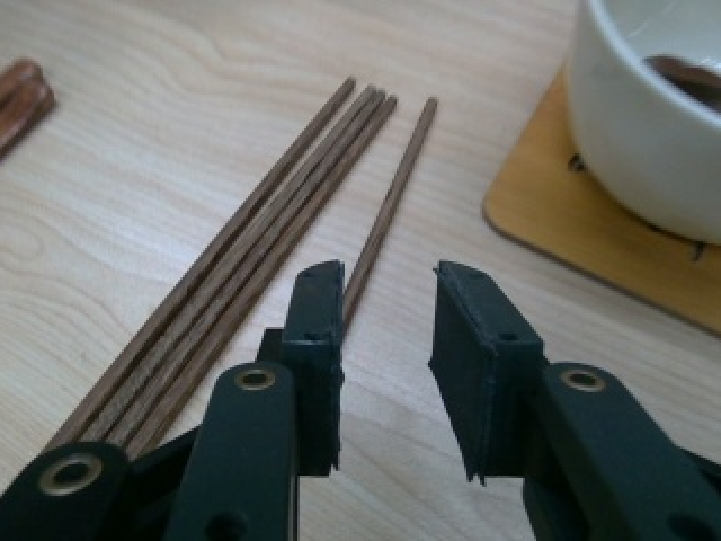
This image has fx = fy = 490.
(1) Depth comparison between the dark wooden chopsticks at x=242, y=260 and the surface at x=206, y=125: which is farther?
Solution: The surface at x=206, y=125.
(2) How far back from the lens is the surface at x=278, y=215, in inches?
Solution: I'd estimate 7.0 inches.
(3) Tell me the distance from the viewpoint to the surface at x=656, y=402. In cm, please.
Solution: Estimated at 15.2 centimetres.
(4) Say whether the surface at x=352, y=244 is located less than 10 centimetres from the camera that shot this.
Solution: no
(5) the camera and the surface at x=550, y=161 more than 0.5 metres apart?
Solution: no
